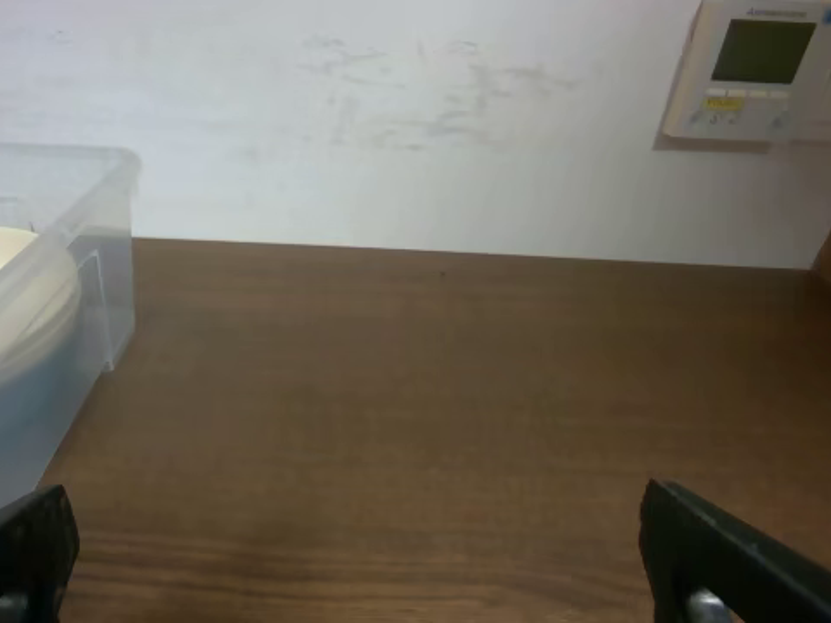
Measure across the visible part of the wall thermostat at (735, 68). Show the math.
Physical size ≈ 14.2 cm
Opposite edges: (683, 67), (830, 72)
Size in pixels = √((830 - 683)² + (72 - 67)²) = 147 px
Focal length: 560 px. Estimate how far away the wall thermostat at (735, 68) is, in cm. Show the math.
Distance = focal length · physical size / size in pixels = 560 · 14.2 / 147 = 54.1 cm
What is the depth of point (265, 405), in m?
0.382
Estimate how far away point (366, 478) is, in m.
0.330
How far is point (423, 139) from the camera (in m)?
0.570
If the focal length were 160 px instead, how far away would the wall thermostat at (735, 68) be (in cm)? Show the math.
Distance = focal length · physical size / size in pixels = 160 · 14.2 / 147 = 15.5 cm
